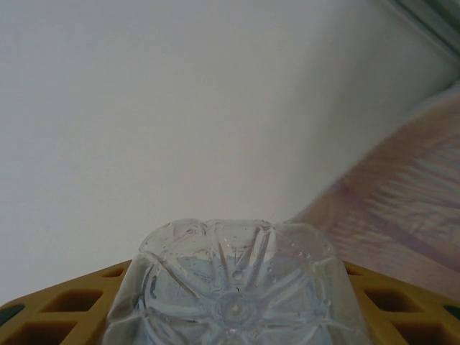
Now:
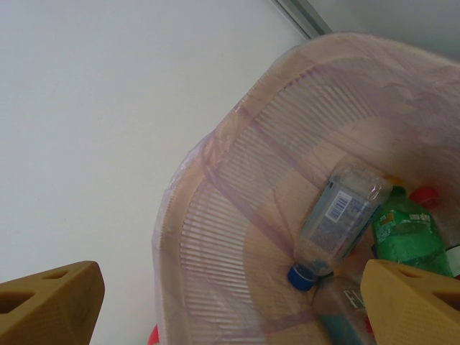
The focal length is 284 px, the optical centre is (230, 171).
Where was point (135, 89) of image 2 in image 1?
[186, 121]
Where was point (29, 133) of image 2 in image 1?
[78, 184]
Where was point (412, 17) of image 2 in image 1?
out of view
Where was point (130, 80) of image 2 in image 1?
[179, 112]
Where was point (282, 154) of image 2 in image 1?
[408, 241]
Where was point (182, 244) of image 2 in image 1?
out of view
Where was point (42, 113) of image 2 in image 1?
[89, 161]
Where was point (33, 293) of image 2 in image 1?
on the gripper
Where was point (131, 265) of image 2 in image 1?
hidden
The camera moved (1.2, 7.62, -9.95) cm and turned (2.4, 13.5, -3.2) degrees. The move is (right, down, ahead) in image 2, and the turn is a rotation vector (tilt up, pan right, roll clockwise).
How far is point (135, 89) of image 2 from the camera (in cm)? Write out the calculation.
Match in image 1: (186, 121)
Lens distortion: small
Without the rotation = (186, 121) rotated by (-2.4, -13.5, 3.2) degrees = (117, 126)
Shift in y = 126 - 89 = 37 px
Pixels from centre = 126 - 171 = -45 px
Depth = (focal length × move down - pixels from centre × move ahead) / shift = (284 × 7.62 - (-45) × (-9.95)) / 37 = (2164.08 - 447.75) / 37 = 1716.33 / 37 = 46.4 cm
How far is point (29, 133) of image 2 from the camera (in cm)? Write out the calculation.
Match in image 1: (78, 184)
Lens distortion: small
Without the rotation = (78, 184) rotated by (-2.4, -13.5, 3.2) degrees = (-24, 187)
Shift in y = 187 - 133 = 54 px
Pixels from centre = 187 - 171 = 16 px
Depth = (focal length × move down - pixels from centre × move ahead) / shift = (284 × 7.62 - 16 × (-9.95)) / 54 = (2164.08 - (-159.2)) / 54 = 2323.28 / 54 = 43.0 cm
